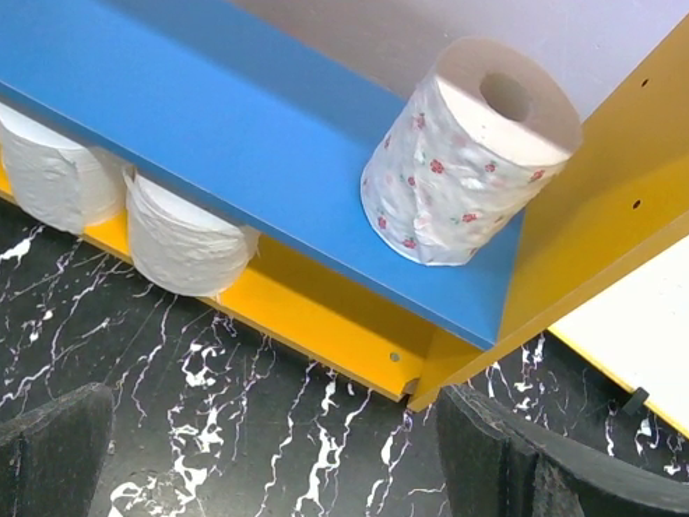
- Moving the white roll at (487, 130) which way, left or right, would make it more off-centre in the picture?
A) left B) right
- B
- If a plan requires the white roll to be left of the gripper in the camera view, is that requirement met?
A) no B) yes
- A
